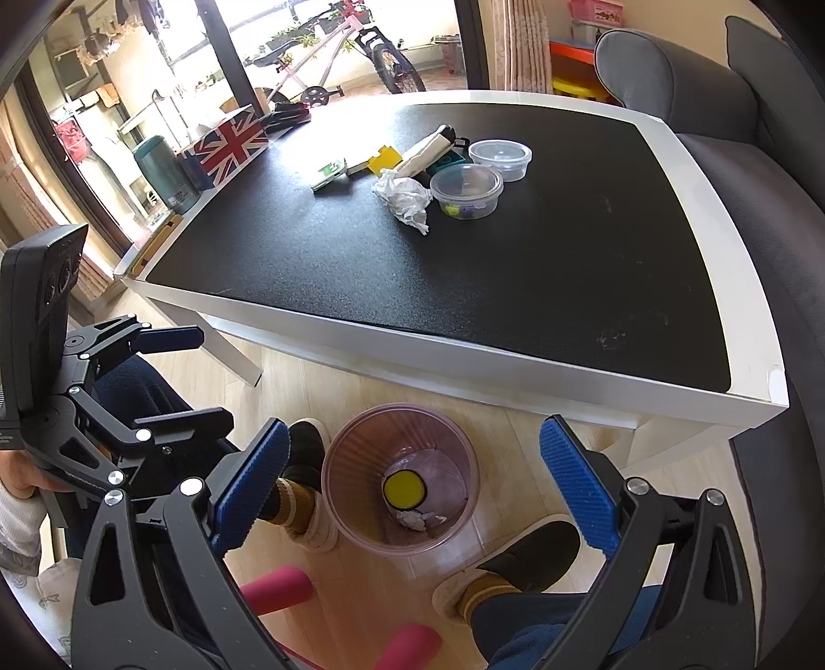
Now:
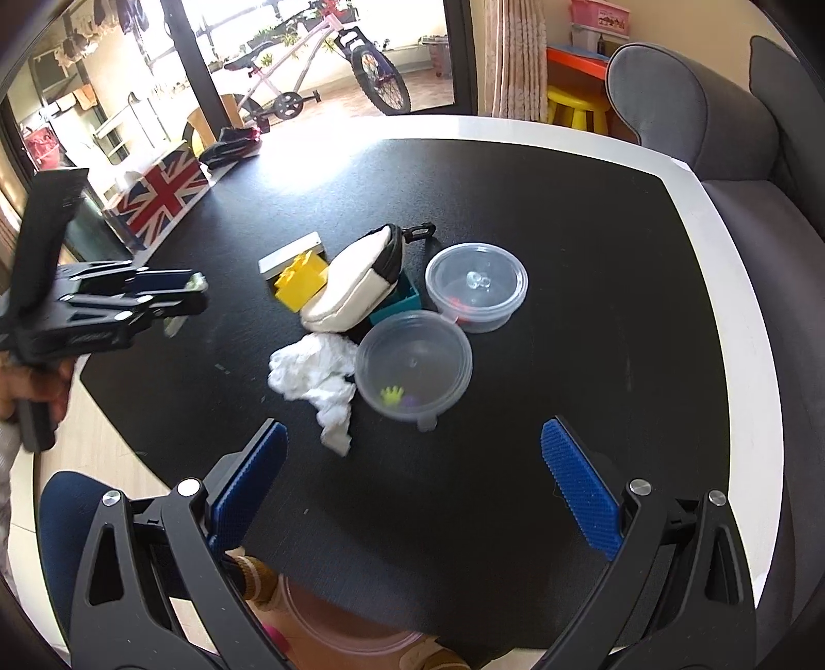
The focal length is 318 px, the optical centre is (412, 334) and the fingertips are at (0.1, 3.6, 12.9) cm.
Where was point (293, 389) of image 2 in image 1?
[389, 197]
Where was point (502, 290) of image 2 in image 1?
[517, 156]
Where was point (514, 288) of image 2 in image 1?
[523, 155]
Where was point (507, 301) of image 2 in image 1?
[520, 158]
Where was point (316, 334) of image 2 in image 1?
[401, 177]
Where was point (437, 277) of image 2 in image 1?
[475, 151]
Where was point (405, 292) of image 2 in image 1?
[455, 160]
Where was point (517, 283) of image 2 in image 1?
[525, 153]
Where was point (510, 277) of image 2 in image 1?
[521, 152]
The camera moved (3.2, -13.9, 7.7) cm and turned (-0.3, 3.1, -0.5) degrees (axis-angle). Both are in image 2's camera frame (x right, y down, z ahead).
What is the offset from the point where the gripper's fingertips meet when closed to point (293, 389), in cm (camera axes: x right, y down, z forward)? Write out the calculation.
Match in image 1: (389, 197)
Lens distortion: too large to triangulate
Depth ≈ 16.0 cm
Right of the camera ≈ -6.4 cm
Down from the camera ≈ 3.0 cm
From the fingertips = (right, down, depth) - fingertips = (-6.4, 3.0, 16.0) - (0.1, 3.6, 12.9) = (-6.5, -0.6, 3.1) cm
Between the fingers? no
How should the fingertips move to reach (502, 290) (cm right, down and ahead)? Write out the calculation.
Match in image 1: (517, 156)
Lens distortion: too large to triangulate
Depth ≈ 17.6 cm
Right of the camera ≈ 5.2 cm
Down from the camera ≈ -2.5 cm
From the fingertips = (right, down, depth) - fingertips = (5.2, -2.5, 17.6) - (0.1, 3.6, 12.9) = (5.1, -6.1, 4.7) cm
Between the fingers? no
